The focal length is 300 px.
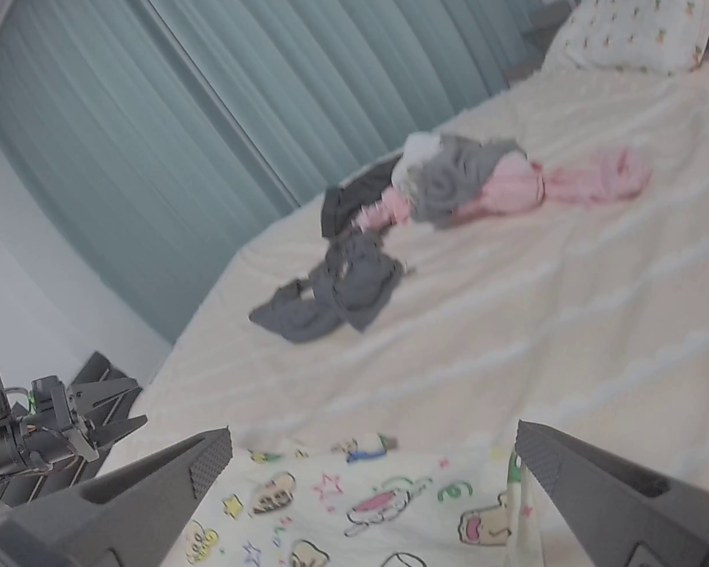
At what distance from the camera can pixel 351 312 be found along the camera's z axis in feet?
1.349

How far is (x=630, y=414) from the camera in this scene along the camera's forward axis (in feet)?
0.481

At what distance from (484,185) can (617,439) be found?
13.51 inches

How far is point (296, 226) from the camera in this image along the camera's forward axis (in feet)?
3.623

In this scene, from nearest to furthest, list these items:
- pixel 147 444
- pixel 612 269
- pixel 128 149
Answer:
pixel 612 269, pixel 147 444, pixel 128 149

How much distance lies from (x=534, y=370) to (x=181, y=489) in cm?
25.2

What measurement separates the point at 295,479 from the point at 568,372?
0.239 m

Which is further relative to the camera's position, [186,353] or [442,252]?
[186,353]

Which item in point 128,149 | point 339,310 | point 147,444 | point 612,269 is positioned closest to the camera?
point 612,269

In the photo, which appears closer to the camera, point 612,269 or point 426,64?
point 612,269

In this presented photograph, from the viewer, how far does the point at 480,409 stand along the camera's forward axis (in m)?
0.226

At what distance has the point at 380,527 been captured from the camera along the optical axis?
15.6 cm

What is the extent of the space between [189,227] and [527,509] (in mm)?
2018

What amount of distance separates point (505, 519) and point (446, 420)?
105 mm

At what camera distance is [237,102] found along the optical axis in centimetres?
133.5

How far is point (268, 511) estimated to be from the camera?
0.666 ft

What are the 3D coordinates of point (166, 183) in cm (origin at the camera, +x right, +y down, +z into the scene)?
(-112.6, -59.2, 157.2)

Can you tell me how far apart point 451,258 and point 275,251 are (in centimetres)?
72.8

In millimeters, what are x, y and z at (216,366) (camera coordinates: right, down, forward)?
(-297, 177, 602)

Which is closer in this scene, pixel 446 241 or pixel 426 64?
pixel 446 241

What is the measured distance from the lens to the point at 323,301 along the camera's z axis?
44.9 centimetres

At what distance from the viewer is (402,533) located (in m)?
0.146

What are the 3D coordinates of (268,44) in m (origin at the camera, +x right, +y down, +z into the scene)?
(-0.420, -1.140, 1.181)
